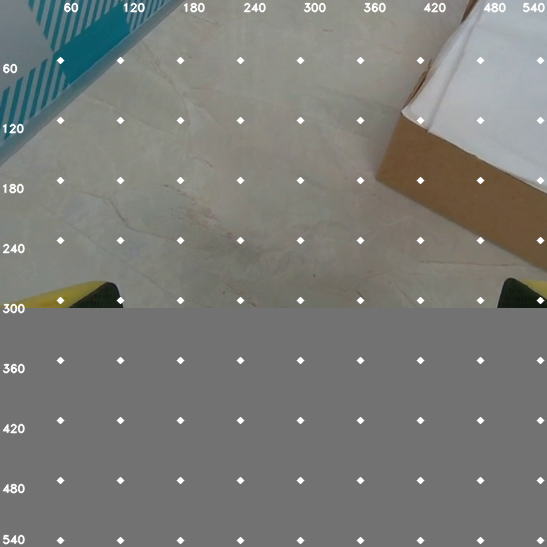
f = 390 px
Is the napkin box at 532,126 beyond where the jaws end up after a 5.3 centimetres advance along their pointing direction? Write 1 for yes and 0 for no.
1
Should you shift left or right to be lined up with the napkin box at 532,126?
right
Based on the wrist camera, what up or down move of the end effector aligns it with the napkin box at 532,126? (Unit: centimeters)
up by 0.1
